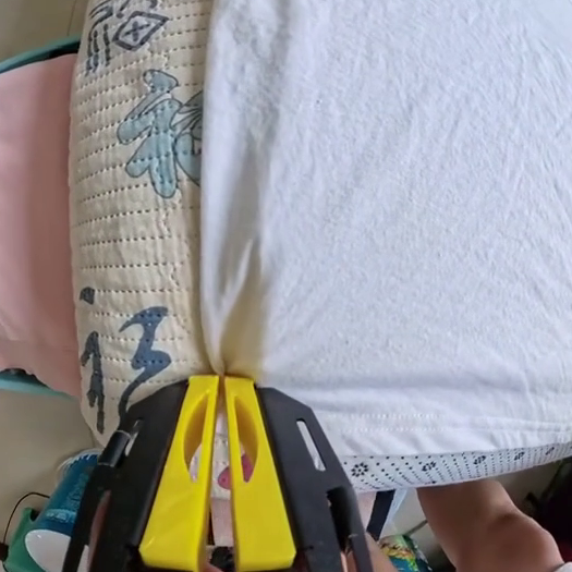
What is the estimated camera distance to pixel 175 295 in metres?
0.183

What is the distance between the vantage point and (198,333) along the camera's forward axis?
7.23 inches

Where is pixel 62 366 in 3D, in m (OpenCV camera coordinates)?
(-0.305, 0.096, 0.334)

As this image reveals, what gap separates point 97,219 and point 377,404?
0.727ft

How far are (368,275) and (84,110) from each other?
236mm

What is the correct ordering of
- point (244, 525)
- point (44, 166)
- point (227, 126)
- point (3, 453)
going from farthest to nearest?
point (3, 453), point (44, 166), point (227, 126), point (244, 525)

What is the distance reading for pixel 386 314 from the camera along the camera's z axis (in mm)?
178

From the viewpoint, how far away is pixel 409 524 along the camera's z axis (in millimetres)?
863

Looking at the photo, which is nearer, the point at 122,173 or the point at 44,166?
the point at 122,173

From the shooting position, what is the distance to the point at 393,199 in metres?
0.177

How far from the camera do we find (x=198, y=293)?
18.4 cm

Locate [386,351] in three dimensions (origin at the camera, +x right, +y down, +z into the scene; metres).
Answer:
(0.061, 0.036, 0.178)

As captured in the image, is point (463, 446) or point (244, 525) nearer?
point (244, 525)

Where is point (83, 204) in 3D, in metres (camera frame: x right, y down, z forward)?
(-0.141, -0.068, 0.191)

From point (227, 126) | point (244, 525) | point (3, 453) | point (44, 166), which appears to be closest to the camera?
point (244, 525)

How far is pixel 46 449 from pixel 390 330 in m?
1.185

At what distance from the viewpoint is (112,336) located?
0.189m

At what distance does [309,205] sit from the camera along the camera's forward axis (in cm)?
17.1

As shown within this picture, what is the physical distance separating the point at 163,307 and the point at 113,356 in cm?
5.8

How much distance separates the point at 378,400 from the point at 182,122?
8.24 inches

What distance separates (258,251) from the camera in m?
0.169

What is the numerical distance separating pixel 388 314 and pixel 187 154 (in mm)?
151
